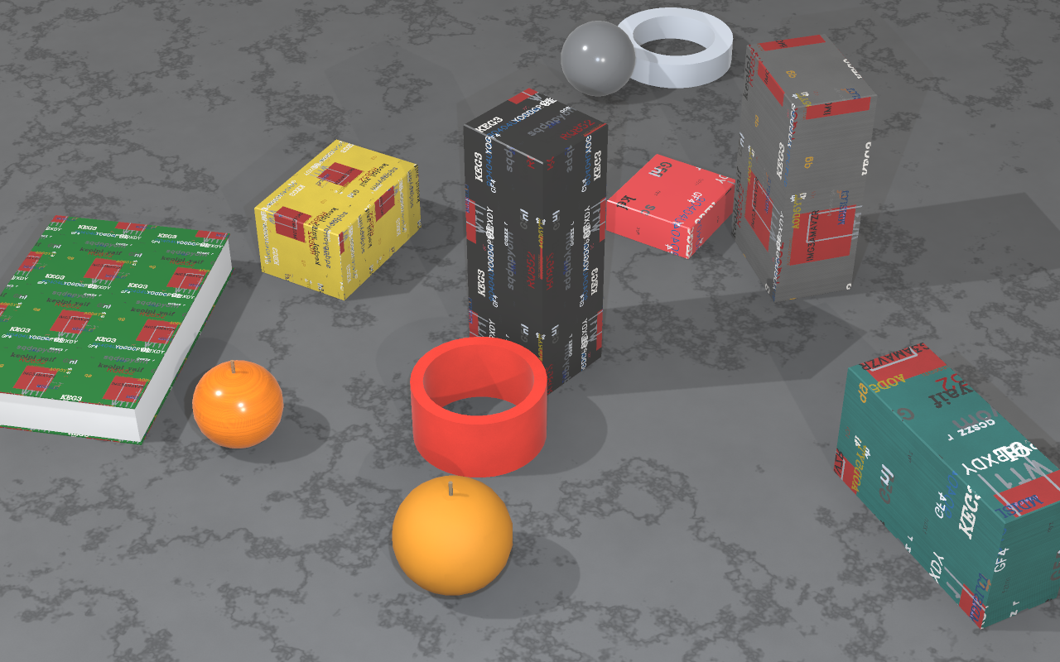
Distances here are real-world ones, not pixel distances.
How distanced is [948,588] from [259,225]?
583 millimetres

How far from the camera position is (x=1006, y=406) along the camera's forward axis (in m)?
1.251

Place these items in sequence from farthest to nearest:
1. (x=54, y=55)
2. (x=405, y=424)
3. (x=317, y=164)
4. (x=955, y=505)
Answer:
1. (x=54, y=55)
2. (x=317, y=164)
3. (x=405, y=424)
4. (x=955, y=505)

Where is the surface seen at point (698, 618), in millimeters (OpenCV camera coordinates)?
(105, 179, 1093)

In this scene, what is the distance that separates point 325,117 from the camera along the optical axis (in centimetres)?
156.0

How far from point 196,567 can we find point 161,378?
175mm

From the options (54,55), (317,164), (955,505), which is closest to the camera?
(955,505)

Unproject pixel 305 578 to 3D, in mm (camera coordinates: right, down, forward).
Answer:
(-143, 158, 1121)

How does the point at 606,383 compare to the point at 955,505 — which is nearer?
the point at 955,505

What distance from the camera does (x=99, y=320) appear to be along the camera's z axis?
50.23 inches

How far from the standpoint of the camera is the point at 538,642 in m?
1.078

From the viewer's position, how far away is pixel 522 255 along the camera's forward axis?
46.97 inches

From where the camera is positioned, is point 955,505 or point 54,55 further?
point 54,55

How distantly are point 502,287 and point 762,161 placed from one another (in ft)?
0.772

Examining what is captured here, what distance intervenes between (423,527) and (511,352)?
19.5cm

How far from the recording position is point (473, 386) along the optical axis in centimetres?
125.4

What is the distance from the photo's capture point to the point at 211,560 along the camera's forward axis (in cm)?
113.3

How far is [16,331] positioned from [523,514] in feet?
1.306

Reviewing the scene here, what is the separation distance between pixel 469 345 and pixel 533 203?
127mm

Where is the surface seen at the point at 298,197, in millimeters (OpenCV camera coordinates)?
(-178, -103, 1351)

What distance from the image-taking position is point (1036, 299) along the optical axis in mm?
1350

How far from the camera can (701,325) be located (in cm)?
132.5
